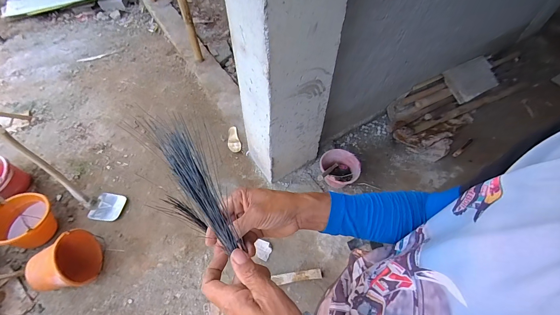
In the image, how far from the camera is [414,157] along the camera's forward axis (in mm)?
1782

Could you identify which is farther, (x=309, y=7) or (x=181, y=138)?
(x=181, y=138)

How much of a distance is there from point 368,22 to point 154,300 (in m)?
1.67

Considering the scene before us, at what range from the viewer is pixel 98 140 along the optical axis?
6.037 feet

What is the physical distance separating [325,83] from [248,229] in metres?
0.99

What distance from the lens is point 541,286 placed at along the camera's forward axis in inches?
7.49

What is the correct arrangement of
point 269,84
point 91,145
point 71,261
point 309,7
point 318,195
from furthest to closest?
1. point 91,145
2. point 71,261
3. point 269,84
4. point 309,7
5. point 318,195

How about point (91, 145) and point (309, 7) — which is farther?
point (91, 145)

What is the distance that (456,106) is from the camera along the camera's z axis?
6.683ft

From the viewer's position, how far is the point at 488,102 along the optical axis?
209.6 cm

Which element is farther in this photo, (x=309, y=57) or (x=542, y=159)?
(x=309, y=57)

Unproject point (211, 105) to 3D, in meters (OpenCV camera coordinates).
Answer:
(-0.538, -0.408, 2.044)

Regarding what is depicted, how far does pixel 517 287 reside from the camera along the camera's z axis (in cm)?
20.5

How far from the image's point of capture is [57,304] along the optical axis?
1241 millimetres

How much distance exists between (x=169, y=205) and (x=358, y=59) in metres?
1.33

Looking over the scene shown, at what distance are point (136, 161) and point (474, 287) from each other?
190.2cm

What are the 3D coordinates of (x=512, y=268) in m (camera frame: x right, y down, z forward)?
(0.190, 0.091, 0.213)

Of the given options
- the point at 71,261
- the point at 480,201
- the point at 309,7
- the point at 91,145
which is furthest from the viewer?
the point at 91,145

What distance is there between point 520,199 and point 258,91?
1.00m

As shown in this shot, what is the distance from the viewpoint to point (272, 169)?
1485mm

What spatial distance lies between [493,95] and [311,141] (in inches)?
69.33

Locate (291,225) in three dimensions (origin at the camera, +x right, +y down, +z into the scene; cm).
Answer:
(1.7, 9.9, 37.9)

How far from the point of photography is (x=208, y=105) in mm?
2061
